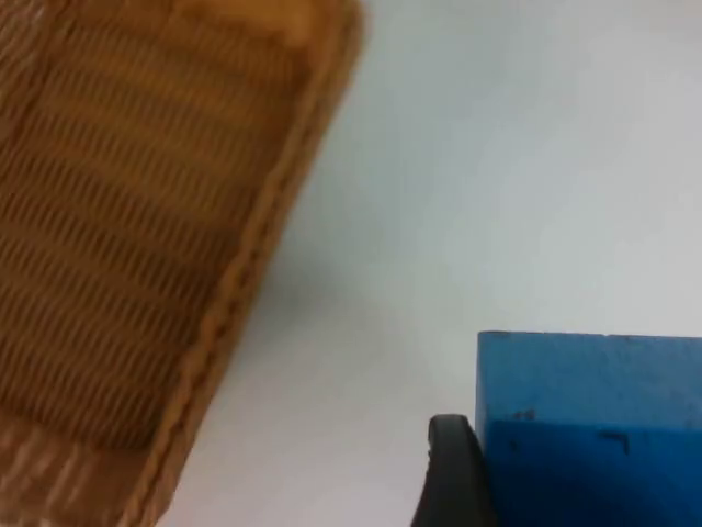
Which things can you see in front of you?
I can see a brown woven basket, a blue block and a dark gripper finger over a white surface.
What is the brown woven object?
It is a wicker-style basket.
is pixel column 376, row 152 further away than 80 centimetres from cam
no
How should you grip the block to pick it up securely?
Close your fingers on opposite sides.
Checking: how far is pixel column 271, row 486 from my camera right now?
approximately 34.6 centimetres
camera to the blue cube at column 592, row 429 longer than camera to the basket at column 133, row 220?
no
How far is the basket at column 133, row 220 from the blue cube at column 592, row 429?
approximately 29.1 centimetres
